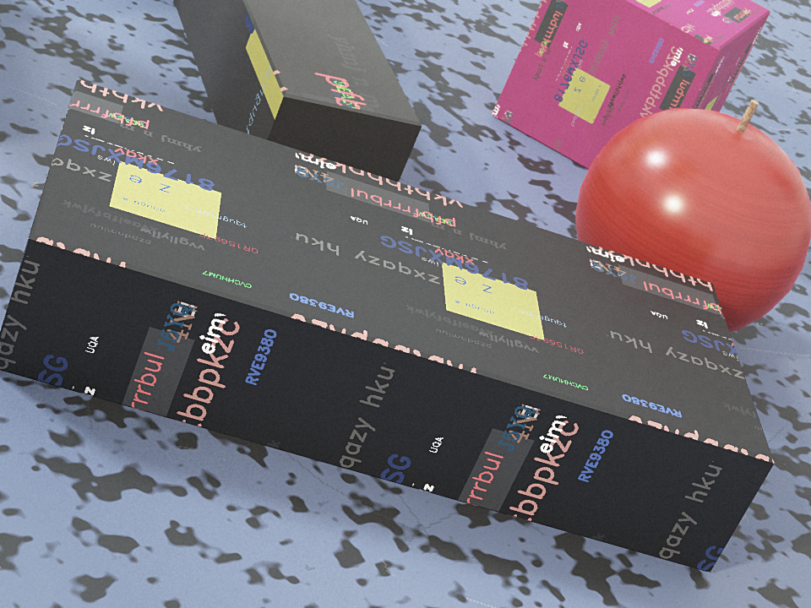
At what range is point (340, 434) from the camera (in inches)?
17.62

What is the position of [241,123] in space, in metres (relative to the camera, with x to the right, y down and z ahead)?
(-0.051, -0.056, 0.564)

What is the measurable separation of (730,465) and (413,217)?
4.29 inches

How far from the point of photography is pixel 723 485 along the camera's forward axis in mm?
459

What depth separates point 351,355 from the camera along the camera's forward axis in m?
0.436

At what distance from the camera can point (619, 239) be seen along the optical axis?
0.549 meters

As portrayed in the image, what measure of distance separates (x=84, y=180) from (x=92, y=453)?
6.9cm

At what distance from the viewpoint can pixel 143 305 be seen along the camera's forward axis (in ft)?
1.400

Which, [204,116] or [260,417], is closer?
[260,417]

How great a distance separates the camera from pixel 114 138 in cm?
47.0

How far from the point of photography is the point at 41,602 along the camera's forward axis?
1.230 feet

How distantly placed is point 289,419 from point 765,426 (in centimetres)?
17.5

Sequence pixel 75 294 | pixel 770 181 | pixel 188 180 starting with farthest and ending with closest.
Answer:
pixel 770 181
pixel 188 180
pixel 75 294

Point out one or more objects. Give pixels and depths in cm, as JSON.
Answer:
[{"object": "box", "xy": [623, 66], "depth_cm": 64.7}]

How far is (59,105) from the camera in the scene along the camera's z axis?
0.558 m

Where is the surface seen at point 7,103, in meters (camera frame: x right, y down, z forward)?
(-0.120, -0.060, 0.548)

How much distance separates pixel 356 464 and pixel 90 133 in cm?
10.9

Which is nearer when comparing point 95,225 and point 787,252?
point 95,225
